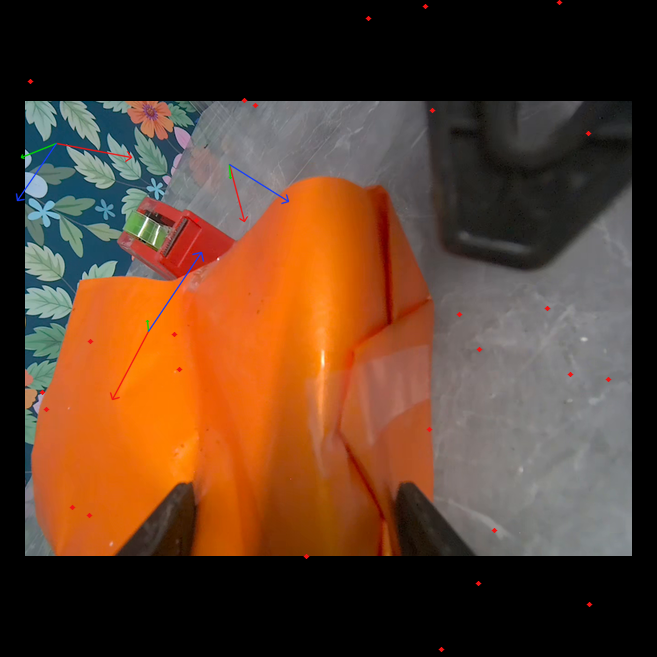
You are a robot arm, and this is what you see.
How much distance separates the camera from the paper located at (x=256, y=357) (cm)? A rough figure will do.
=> about 9 cm
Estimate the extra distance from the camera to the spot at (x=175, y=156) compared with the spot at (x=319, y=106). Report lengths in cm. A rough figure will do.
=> about 26 cm
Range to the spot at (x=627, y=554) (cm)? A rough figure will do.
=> about 10 cm
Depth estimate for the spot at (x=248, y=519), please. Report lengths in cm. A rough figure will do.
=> about 8 cm
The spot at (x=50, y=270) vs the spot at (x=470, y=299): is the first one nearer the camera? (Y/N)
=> N
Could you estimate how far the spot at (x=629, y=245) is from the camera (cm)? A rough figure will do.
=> about 13 cm
